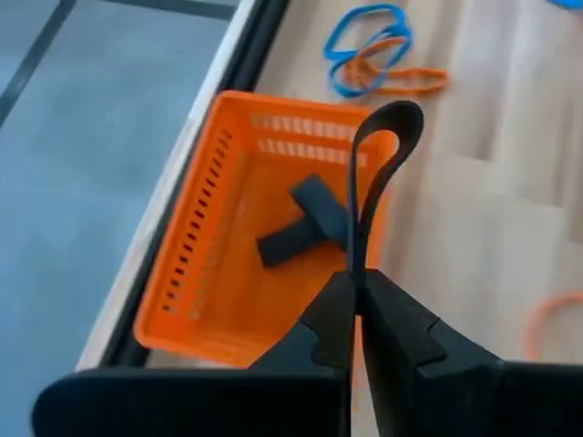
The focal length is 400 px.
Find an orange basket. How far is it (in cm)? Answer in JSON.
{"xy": [224, 305], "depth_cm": 25.1}
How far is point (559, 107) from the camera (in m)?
0.27
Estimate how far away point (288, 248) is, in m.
0.24
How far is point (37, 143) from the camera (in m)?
1.37
